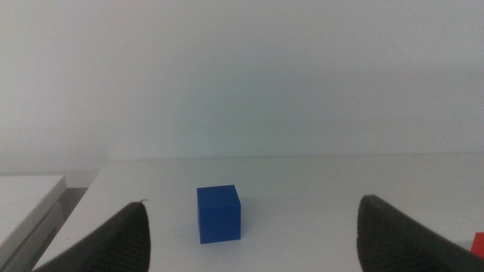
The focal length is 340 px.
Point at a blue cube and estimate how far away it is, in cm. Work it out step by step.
Location: (217, 199)
Opposite edges: (217, 187), (222, 241)
Size in the image = √((222 - 217)² + (241 - 187)²) = 54 px
Actual size ≈ 6.7 cm
Distance = focal length · actual size / size in the image = 340 · 6.7 / 54 = 42.2 cm
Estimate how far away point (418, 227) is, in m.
0.093
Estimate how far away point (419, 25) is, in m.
0.579
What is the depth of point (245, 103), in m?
0.616
